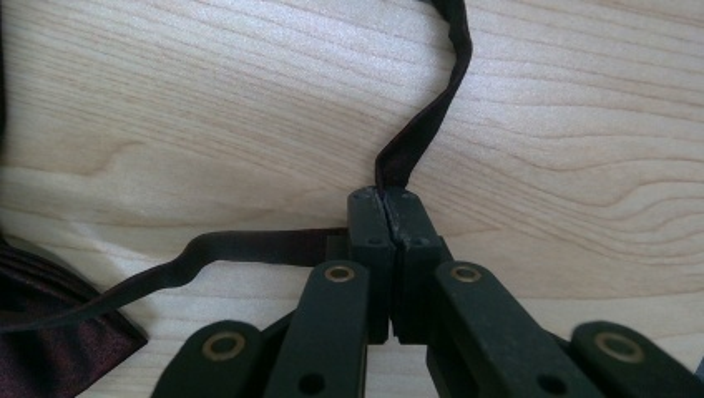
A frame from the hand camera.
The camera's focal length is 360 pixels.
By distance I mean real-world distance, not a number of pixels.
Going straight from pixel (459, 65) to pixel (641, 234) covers 8.0 centimeters.
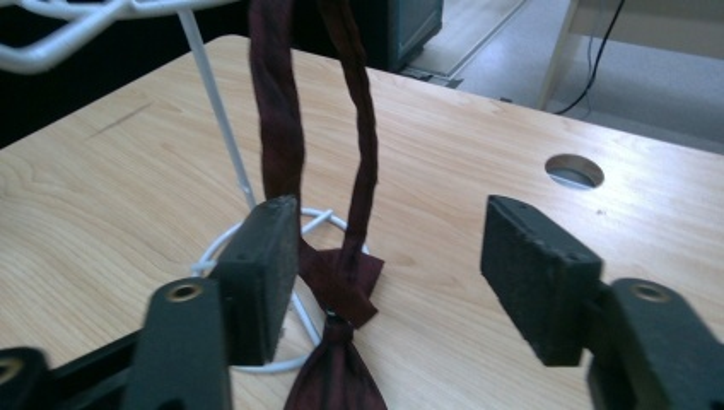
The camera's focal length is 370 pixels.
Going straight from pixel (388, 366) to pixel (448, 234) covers 11.4 centimeters.
